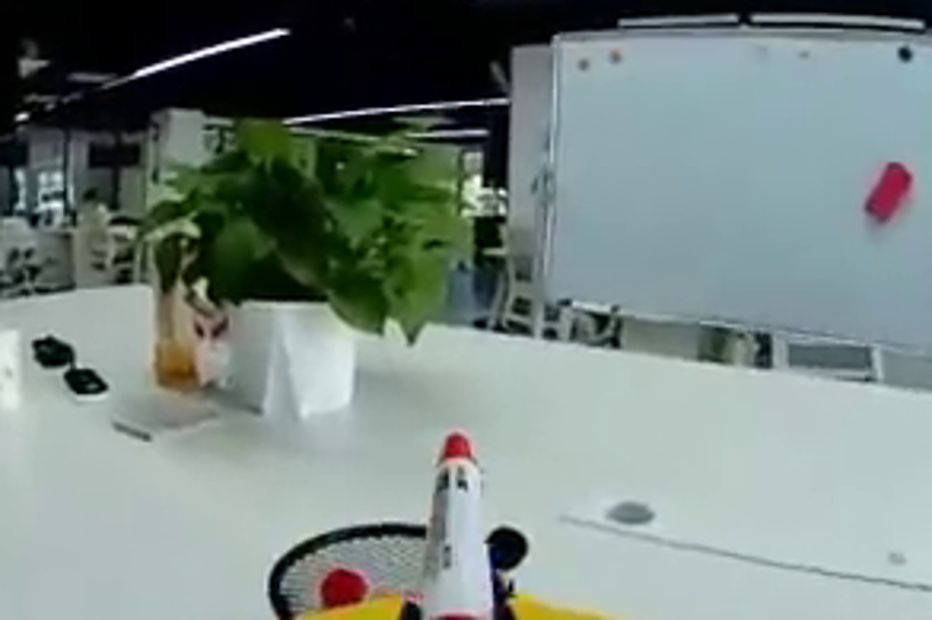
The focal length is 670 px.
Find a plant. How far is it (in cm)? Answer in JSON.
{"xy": [294, 217], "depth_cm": 65.3}
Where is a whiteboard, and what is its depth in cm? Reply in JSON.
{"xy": [717, 154], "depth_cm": 120.1}
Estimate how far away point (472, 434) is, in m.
0.687
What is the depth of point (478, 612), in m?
0.106
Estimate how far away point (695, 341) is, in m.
2.971
